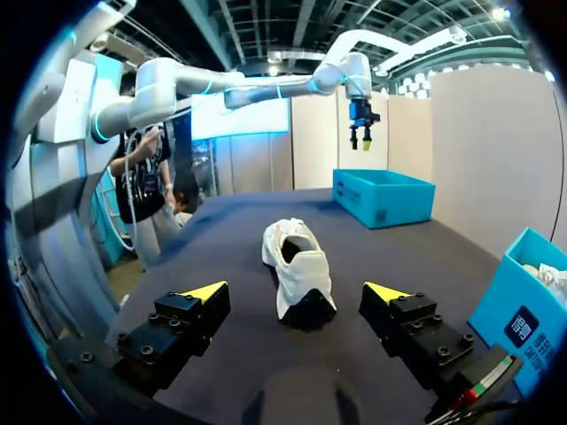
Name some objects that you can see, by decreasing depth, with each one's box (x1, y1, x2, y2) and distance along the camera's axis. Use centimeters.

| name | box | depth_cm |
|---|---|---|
| blue box | [333, 170, 435, 228] | 52.0 |
| white sneaker | [261, 219, 337, 320] | 22.4 |

